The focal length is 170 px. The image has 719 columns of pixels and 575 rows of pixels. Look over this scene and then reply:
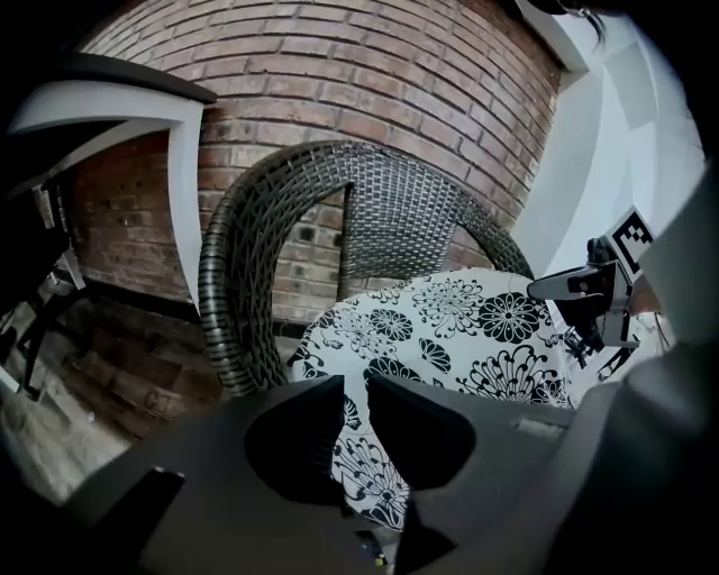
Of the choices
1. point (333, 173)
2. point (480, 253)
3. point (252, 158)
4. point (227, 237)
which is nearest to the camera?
point (227, 237)

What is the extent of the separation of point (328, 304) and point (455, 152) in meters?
0.609

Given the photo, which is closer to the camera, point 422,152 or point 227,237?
point 227,237

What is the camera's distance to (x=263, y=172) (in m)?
0.124

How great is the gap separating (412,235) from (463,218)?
0.140 metres

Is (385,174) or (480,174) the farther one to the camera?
(480,174)

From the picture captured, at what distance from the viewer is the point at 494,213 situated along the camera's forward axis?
18.02 inches

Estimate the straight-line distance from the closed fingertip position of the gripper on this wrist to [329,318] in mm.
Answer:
173

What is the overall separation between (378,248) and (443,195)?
0.202 metres

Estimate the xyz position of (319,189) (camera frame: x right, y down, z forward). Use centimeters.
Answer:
(-5.3, -13.5, 20.5)

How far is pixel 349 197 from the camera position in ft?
0.861

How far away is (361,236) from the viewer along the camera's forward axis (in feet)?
0.989

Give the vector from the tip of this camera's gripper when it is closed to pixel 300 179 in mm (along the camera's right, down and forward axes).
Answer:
(-77, -184, 64)

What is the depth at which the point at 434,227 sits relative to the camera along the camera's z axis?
0.358 meters

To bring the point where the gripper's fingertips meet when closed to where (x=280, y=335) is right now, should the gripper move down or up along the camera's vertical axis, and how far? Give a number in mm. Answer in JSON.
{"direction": "down", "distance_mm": 129}

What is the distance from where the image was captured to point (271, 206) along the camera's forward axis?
0.140m

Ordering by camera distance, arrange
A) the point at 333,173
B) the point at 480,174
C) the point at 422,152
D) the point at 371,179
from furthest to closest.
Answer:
the point at 480,174, the point at 422,152, the point at 371,179, the point at 333,173

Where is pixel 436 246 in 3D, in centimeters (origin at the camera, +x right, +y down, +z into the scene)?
(18.3, -10.2, 37.5)

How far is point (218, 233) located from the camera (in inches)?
3.26

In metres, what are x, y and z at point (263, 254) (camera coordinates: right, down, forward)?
(-0.083, -0.031, 0.134)

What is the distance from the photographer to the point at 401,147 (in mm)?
334

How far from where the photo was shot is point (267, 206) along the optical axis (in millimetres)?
135

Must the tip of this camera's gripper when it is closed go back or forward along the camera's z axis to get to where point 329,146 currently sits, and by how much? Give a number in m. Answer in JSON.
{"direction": "forward", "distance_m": 0.091}

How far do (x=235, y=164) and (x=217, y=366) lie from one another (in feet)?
1.539

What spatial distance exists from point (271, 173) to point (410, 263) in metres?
0.323

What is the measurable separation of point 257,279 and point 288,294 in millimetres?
447

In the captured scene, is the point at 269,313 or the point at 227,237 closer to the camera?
the point at 227,237
